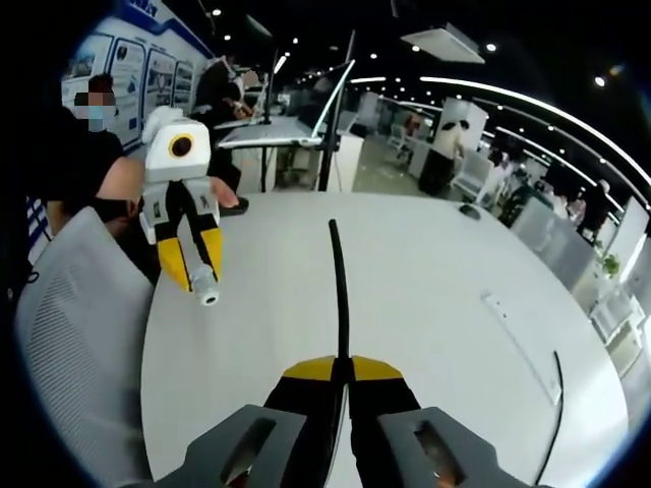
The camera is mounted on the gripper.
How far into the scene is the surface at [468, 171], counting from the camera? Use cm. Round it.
222 centimeters

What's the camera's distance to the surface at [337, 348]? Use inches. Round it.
10 inches

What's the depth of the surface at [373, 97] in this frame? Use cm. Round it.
447 centimeters

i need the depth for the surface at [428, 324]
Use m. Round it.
0.30 meters

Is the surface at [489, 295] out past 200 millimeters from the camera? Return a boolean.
true

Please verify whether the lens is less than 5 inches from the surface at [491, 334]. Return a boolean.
false

